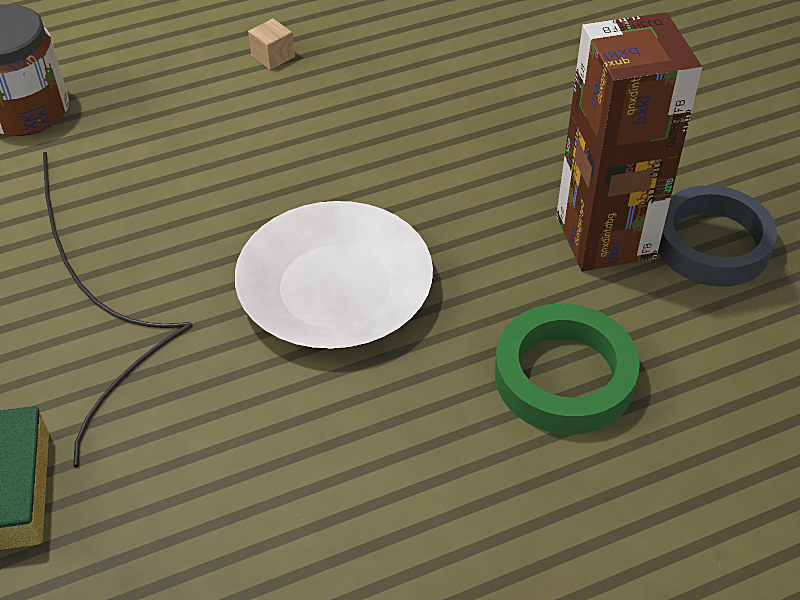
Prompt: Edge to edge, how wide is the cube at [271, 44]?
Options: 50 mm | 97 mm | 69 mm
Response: 50 mm

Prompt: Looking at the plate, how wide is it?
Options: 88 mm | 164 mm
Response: 164 mm

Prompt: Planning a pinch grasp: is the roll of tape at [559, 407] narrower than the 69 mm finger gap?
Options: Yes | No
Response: No

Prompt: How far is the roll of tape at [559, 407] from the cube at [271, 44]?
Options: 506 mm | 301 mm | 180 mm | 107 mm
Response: 506 mm

